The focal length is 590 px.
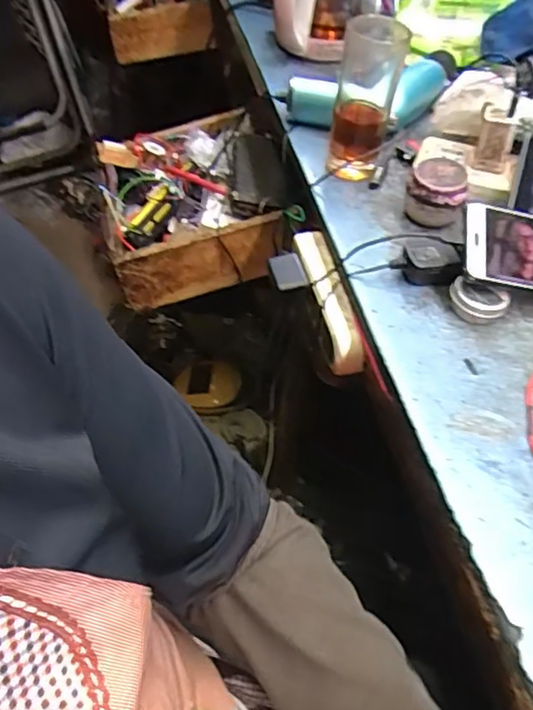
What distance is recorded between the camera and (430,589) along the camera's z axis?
1.109 m

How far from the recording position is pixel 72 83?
1.672 m

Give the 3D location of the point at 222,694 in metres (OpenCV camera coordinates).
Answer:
(-0.031, 0.237, 0.403)

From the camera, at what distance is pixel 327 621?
15.72 inches

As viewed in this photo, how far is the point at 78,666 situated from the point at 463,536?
0.931 feet

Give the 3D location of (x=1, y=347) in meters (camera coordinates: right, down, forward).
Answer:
(-0.106, -0.003, 0.234)

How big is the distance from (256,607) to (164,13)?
123.3cm

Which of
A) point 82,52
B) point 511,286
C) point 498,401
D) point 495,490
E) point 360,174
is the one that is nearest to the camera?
point 495,490

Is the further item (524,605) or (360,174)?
(360,174)

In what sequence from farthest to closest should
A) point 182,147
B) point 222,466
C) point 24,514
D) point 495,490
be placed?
1. point 182,147
2. point 495,490
3. point 222,466
4. point 24,514

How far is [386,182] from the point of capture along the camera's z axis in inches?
28.15

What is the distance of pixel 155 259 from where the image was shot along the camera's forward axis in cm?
78.1

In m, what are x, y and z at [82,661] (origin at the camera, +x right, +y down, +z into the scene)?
(-0.080, 0.133, 0.249)

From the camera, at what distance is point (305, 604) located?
39.7 cm

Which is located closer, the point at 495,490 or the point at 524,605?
the point at 524,605

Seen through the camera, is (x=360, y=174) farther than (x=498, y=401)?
Yes

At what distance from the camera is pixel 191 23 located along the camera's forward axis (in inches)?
48.75

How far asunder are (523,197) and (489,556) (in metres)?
0.464

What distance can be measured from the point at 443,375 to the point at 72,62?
155.3 centimetres

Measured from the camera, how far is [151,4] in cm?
123.7

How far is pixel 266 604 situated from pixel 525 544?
0.187 m

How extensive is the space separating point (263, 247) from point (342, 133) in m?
0.187

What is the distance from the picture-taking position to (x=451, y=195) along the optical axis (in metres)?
0.625
